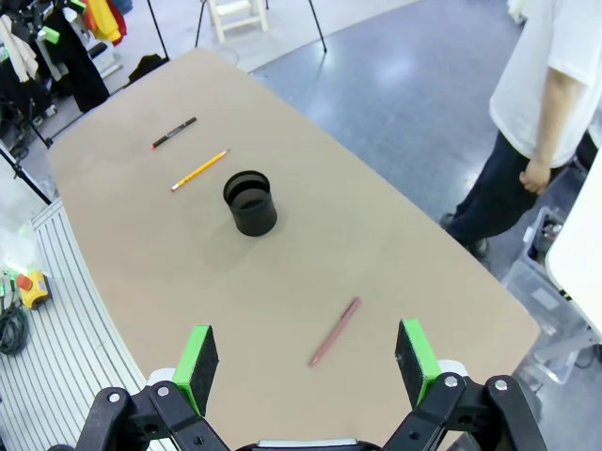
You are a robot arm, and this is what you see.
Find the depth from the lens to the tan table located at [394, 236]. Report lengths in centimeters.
The camera sees the tan table located at [394, 236] at a depth of 62.3 centimeters.
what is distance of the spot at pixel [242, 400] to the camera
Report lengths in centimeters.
In this image, the depth of the spot at pixel [242, 400] is roughly 50.4 centimeters.
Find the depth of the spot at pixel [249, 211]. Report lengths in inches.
Along the camera's viewing axis, the spot at pixel [249, 211] is 22.0 inches out.
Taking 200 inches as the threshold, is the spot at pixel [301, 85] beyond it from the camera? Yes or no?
No
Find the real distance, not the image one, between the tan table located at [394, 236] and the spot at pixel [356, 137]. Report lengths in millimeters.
The distance separating the tan table located at [394, 236] and the spot at pixel [356, 137] is roughly 1485 millimeters.
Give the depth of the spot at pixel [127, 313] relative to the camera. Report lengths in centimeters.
The spot at pixel [127, 313] appears at a camera distance of 58.0 centimeters.
